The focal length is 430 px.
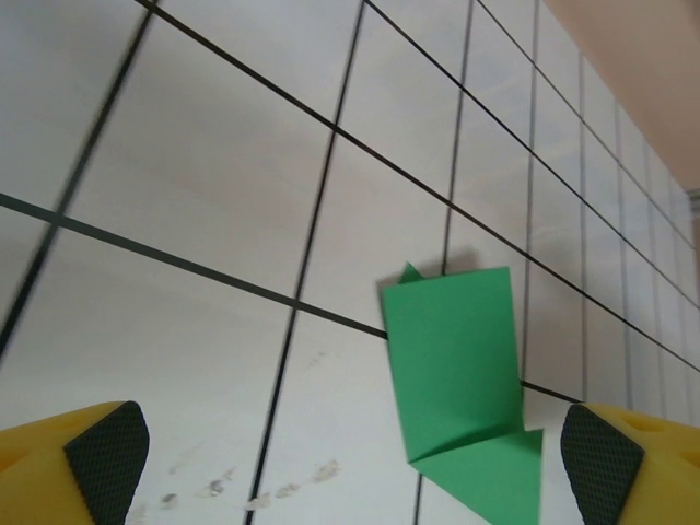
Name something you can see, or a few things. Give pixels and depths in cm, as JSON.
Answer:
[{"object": "paper", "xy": [453, 371], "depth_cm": 26.0}]

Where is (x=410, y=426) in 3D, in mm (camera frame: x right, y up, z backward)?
(34, -88, -235)

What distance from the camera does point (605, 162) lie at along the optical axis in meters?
0.493

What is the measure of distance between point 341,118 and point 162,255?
126 millimetres

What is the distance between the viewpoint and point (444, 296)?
0.264 meters

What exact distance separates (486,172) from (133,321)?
265 millimetres

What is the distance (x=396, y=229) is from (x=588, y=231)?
0.280m

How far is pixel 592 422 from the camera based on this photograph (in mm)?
84

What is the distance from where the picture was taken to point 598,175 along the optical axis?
0.474 metres

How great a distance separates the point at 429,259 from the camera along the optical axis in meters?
0.267

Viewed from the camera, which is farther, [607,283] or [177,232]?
[607,283]

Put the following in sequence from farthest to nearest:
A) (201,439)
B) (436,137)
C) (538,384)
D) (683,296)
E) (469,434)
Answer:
(683,296) > (538,384) > (436,137) > (469,434) > (201,439)

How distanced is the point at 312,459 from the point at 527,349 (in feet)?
0.660

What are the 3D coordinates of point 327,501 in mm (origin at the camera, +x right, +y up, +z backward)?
(-9, -108, -196)

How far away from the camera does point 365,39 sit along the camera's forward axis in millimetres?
263

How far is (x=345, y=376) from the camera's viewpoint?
21.3 cm

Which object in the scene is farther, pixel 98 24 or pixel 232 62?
pixel 232 62

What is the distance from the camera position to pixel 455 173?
300 mm
